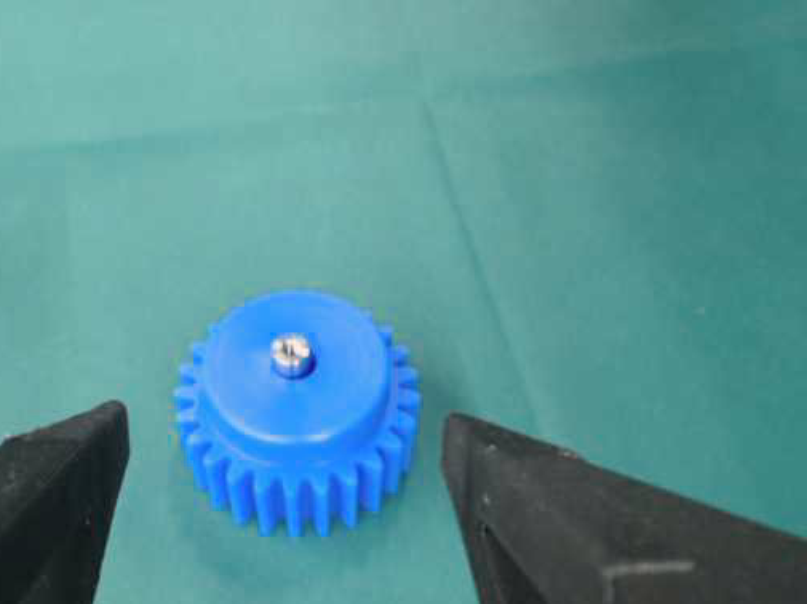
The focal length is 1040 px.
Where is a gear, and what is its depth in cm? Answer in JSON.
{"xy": [296, 408], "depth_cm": 30.9}
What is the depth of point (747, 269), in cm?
39.2
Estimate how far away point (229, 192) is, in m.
0.426
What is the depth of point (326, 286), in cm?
39.5
